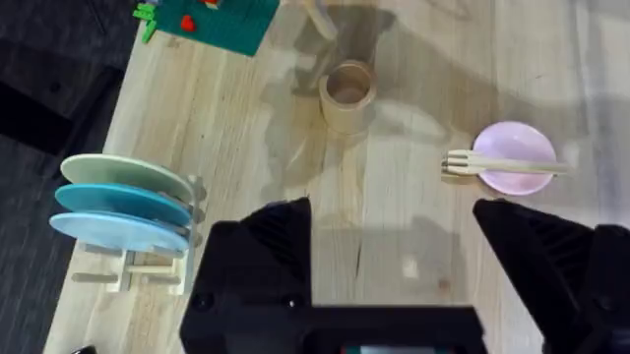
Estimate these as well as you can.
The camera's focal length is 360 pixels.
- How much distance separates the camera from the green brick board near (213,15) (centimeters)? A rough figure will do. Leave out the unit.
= 47
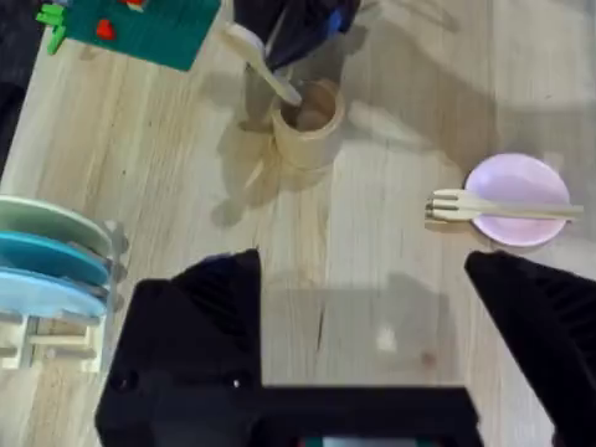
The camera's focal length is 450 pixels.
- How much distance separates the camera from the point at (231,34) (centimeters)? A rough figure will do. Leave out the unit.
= 28
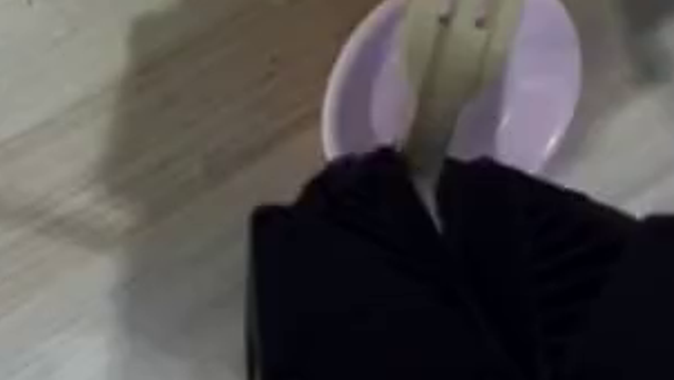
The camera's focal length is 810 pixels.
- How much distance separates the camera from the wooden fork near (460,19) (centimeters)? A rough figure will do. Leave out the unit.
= 19
